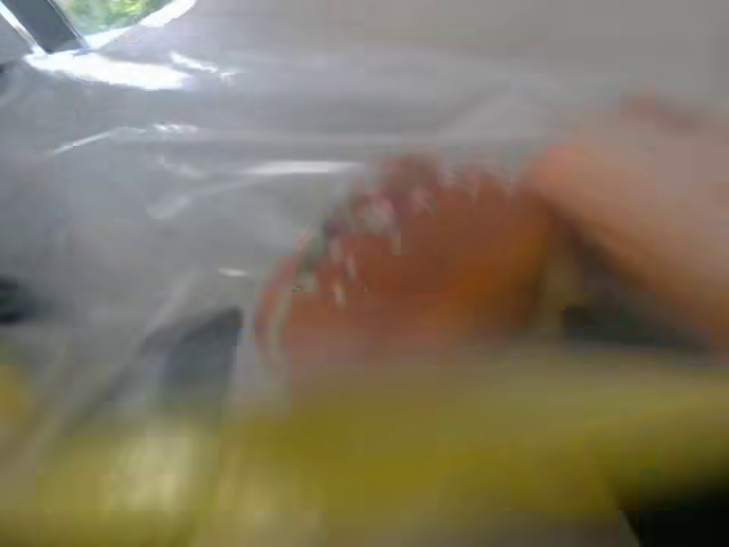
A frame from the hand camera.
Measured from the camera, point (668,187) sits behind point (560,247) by 2.2 cm.
